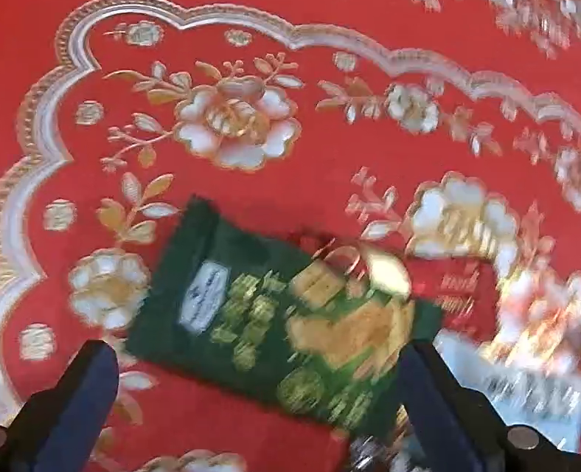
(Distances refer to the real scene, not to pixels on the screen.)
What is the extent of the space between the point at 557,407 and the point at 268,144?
0.515ft

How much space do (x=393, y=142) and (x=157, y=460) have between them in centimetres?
15.6

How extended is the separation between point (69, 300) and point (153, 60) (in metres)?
0.105

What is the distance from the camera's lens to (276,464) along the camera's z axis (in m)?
0.136

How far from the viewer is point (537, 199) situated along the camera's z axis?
0.209 m

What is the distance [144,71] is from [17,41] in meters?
0.065

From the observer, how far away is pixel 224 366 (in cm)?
13.2

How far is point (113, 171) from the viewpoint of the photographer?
15.5cm

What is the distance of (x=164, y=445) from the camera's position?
0.422ft

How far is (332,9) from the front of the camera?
0.711ft

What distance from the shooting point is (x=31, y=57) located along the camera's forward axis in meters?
0.163

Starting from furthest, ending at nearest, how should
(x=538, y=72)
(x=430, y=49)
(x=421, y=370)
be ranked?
(x=538, y=72)
(x=430, y=49)
(x=421, y=370)

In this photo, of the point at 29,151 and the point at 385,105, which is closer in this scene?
the point at 29,151

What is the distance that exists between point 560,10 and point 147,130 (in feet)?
1.163

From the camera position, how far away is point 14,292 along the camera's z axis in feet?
0.431

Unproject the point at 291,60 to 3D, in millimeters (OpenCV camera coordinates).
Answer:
(1, -80, 196)

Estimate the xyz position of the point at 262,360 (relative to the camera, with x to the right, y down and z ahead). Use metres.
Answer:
(-0.008, 0.038, 0.134)

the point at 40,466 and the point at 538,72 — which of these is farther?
the point at 538,72

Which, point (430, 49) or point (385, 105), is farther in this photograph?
point (430, 49)

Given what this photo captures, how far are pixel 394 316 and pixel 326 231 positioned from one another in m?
0.042

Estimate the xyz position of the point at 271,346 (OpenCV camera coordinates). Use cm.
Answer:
(-0.5, 3.4, 13.5)

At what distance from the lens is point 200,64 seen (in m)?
0.182

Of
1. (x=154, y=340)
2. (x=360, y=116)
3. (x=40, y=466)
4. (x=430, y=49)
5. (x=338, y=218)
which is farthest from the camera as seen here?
(x=430, y=49)
